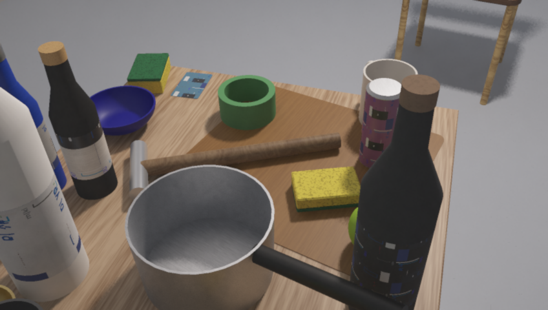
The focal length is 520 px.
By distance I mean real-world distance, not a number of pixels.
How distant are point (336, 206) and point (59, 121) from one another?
1.258ft

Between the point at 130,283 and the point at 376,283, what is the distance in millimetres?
304

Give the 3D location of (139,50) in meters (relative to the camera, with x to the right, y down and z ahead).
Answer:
(-0.667, -0.522, 2.577)

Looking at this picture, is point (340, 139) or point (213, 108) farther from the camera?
point (213, 108)

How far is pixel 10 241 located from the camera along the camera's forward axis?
55.0 cm

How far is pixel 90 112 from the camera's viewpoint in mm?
677

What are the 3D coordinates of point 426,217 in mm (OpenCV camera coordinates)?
(136, 56, 463)

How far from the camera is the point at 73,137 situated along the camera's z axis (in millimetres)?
678

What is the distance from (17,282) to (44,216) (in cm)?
11.3

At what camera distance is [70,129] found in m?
0.670

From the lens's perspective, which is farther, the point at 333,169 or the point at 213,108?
the point at 213,108

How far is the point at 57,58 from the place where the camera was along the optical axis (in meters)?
0.624

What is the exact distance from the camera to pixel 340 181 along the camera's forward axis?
730mm

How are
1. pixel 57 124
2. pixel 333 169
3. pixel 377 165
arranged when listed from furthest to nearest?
pixel 333 169, pixel 57 124, pixel 377 165

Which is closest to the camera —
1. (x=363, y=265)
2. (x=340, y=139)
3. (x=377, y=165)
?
(x=377, y=165)

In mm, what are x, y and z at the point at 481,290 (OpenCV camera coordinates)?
(582, 380, 1456)

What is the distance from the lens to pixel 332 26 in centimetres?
272.0

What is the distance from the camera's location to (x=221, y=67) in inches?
95.59

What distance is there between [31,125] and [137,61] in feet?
1.644

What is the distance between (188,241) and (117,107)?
0.349 m

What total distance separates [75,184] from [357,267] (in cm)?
42.7

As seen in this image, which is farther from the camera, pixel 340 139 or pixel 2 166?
pixel 340 139

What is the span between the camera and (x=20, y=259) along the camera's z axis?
57.0cm
